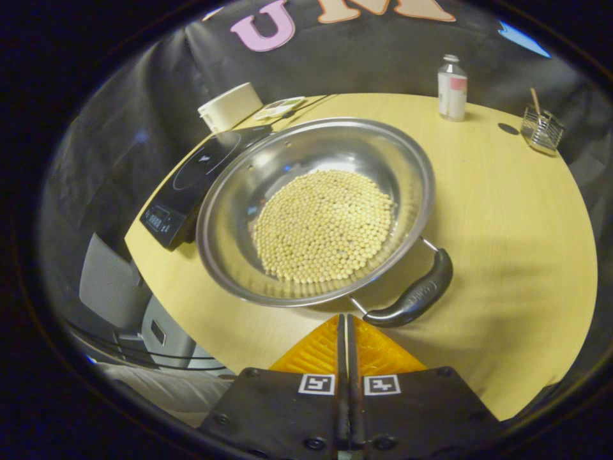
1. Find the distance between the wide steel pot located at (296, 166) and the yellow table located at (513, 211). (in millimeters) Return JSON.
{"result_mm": 329}
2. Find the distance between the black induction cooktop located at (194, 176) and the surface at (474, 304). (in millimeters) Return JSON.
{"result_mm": 491}
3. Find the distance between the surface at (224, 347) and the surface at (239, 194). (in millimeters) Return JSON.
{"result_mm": 239}
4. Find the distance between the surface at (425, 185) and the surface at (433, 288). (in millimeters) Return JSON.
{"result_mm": 104}
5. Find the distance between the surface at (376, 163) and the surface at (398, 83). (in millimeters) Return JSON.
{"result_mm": 444}
